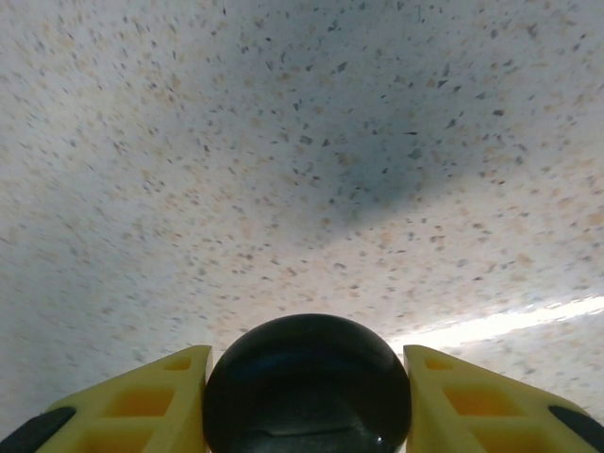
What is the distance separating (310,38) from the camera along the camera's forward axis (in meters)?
0.13

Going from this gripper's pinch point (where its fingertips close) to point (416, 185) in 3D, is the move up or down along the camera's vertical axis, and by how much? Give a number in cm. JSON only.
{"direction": "up", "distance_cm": 5.0}

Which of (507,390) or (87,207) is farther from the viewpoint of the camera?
(87,207)

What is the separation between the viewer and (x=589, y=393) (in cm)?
13.4

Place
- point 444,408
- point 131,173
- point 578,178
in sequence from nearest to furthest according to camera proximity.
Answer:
point 444,408 → point 578,178 → point 131,173

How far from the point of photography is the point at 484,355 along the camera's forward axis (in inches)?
5.63

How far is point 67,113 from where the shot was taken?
175 mm

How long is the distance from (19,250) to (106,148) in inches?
4.26

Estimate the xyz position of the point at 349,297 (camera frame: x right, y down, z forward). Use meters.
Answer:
(0.019, 0.028, 0.155)

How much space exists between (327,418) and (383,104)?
3.87 inches

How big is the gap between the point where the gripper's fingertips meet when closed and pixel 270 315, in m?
0.08

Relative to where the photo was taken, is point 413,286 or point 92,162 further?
point 92,162

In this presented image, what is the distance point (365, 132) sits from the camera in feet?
0.43

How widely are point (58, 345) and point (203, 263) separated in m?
0.15

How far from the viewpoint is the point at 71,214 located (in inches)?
7.77

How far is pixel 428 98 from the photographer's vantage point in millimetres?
120

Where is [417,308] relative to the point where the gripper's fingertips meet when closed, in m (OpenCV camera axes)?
(0.044, -0.004, 0.053)

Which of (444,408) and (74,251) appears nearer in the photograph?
(444,408)

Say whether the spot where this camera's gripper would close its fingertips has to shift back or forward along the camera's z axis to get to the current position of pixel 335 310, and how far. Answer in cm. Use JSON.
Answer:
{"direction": "forward", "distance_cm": 6.7}

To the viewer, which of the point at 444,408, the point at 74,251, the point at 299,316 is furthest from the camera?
the point at 74,251

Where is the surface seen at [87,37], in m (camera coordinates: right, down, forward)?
(-0.093, -0.083, 0.157)

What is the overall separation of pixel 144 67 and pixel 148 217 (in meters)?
0.07

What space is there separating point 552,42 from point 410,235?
72 mm

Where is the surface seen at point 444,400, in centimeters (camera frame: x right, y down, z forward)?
(2.5, 3.0, 6.5)

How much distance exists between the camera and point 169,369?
0.260 ft

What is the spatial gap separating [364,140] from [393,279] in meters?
0.06

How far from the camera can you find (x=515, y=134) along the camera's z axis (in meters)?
0.12
